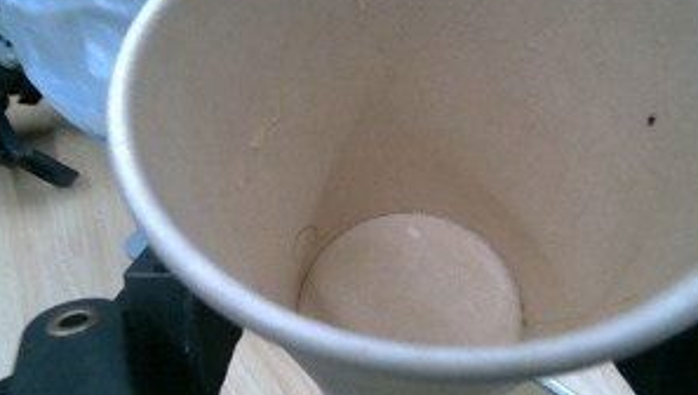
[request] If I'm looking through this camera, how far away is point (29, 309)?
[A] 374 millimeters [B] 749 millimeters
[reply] A
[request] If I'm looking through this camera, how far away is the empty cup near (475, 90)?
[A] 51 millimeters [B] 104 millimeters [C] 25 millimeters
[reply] B
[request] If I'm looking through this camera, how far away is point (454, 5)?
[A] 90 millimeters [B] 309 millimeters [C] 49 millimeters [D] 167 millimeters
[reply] A
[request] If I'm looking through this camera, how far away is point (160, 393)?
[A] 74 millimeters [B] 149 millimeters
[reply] A
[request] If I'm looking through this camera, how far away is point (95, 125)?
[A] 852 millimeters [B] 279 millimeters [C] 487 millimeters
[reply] B
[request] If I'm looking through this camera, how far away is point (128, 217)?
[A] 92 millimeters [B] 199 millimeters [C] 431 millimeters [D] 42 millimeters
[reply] C
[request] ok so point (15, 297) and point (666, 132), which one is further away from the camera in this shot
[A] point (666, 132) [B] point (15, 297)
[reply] B
